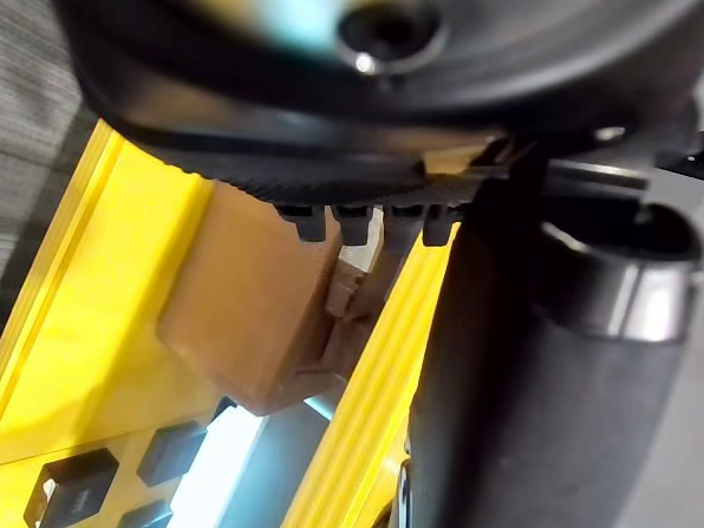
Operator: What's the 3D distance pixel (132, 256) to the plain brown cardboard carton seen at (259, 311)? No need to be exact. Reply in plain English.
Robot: Straight line: 23 centimeters.
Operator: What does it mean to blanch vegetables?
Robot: Boil briefly, then cool in ice water.
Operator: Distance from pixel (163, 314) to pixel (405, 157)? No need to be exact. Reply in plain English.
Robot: About 74 centimeters, straight-line.
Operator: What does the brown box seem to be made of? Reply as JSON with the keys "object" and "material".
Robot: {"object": "brown box", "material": "cardboard"}
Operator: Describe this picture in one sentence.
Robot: A close-up, tilted view past dark gripper parts shows a plain brown box among bright yellow surfaces, with a few black blocky pieces and a bright glare near the bottom.
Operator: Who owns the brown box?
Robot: Can't tell from the photo.
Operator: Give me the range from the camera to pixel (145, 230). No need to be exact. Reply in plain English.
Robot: Maybe 62 centimeters.
